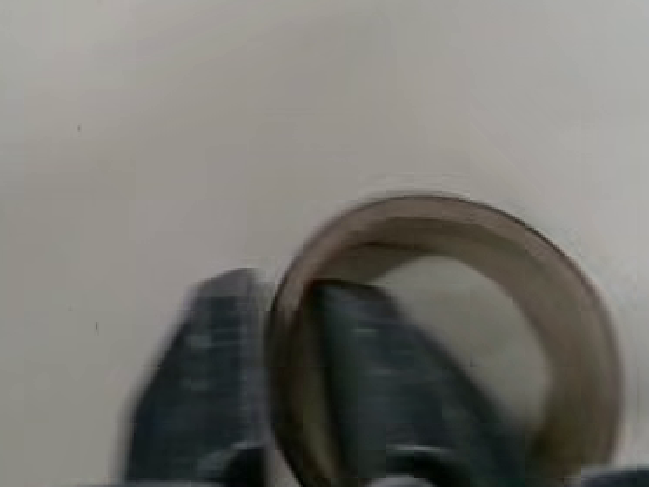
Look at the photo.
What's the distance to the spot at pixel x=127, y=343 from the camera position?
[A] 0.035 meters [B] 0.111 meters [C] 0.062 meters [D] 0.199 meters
B

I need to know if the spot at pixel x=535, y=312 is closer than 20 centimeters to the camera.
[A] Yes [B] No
A

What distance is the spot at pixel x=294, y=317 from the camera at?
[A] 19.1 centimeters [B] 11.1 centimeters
B

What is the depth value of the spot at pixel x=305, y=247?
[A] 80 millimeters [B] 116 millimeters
B

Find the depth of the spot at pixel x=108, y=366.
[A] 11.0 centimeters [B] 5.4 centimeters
A

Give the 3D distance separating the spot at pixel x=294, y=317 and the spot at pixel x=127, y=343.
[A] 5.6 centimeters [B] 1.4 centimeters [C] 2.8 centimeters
C

